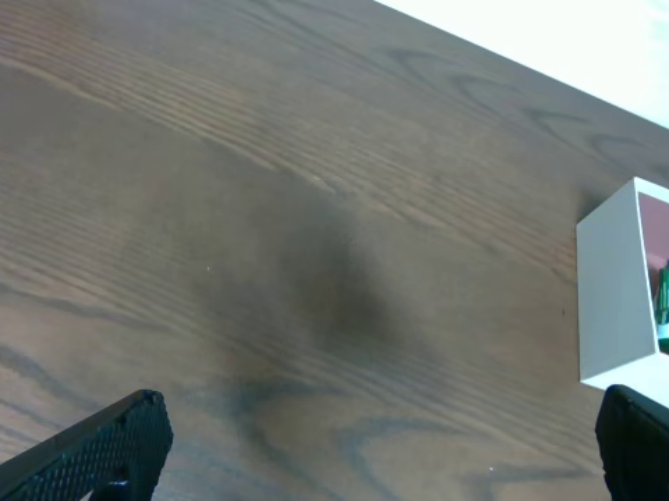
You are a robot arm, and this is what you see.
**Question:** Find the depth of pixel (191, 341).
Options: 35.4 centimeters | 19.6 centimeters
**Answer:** 35.4 centimeters

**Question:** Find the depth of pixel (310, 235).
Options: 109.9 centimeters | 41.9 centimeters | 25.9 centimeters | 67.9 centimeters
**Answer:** 41.9 centimeters

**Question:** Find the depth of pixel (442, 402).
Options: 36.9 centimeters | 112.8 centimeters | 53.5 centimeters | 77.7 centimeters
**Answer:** 36.9 centimeters

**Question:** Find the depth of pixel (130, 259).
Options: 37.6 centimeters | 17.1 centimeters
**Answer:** 37.6 centimeters

